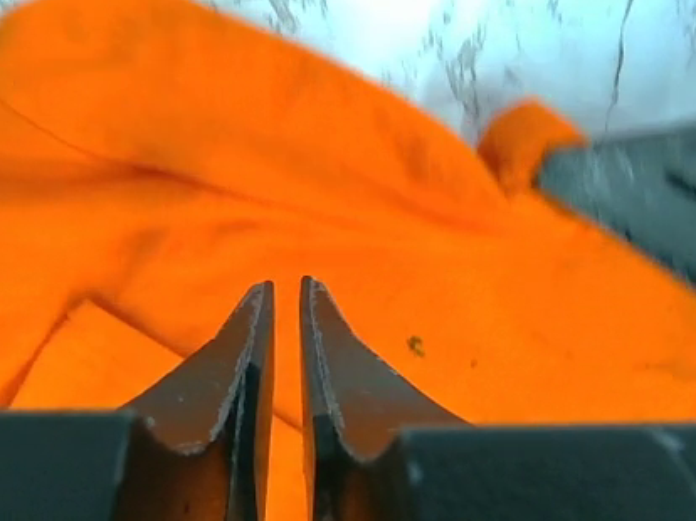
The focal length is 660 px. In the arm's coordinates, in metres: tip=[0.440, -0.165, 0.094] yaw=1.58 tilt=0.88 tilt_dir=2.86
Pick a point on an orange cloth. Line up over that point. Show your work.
Orange cloth: at (83, 190)
Spot straight below the gripper: (215, 264)
Error right in the image ≈ -0.042 m
Error up in the image ≈ 0.024 m
Image right, in the arm's axes = (cos(yaw), sin(yaw)) = (cos(1.58), sin(1.58)) = (-0.009, 1.000)
Image up, in the arm's axes = (-sin(yaw), cos(yaw)) = (-1.000, -0.009)
Move = error right * image right + error up * image up = -0.042 * (-0.009, 1.000) + 0.024 * (-1.000, -0.009) = (-0.024, -0.042) m
Target = tip + move = (0.440, -0.165) + (-0.024, -0.042) = (0.416, -0.207) m
Length of the move = sqrt((-0.024)^2 + (-0.042)^2) = 0.048 m
Lined up already (within 0.02 m)? 0.048 >= 0.02, so no
